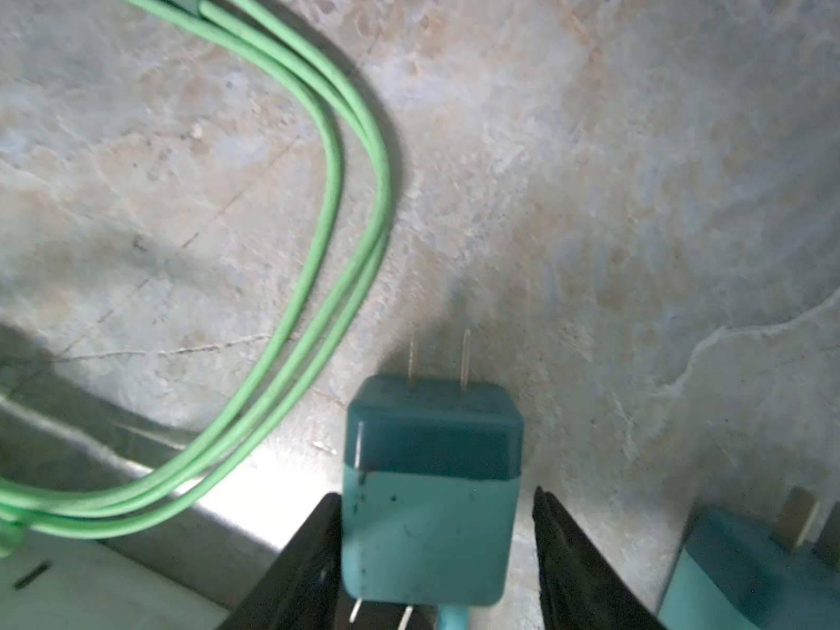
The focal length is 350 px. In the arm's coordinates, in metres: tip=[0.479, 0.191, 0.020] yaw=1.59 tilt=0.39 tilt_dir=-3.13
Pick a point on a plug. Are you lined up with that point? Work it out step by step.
Plug: at (430, 453)
Spot straight below the gripper: (432, 512)
Offset right in the picture ≈ -0.001 m
Offset up in the picture ≈ 0.022 m
Picture right, in the arm's axes = (cos(yaw), sin(yaw)) = (cos(1.59), sin(1.59)) = (-0.019, 1.000)
Picture up, in the arm's axes = (-sin(yaw), cos(yaw)) = (-1.000, -0.019)
Move = offset right × picture right + offset up × picture up = -0.001 × (-0.019, 1.000) + 0.022 × (-1.000, -0.019) = (-0.022, -0.001) m
Goal = tip + move = (0.479, 0.191) + (-0.022, -0.001) = (0.457, 0.190) m
Length of the move = √((-0.022)² + (-0.001)²) = 0.022 m
Lined up (within 0.02 m)? 0.022 ≥ 0.02, so no
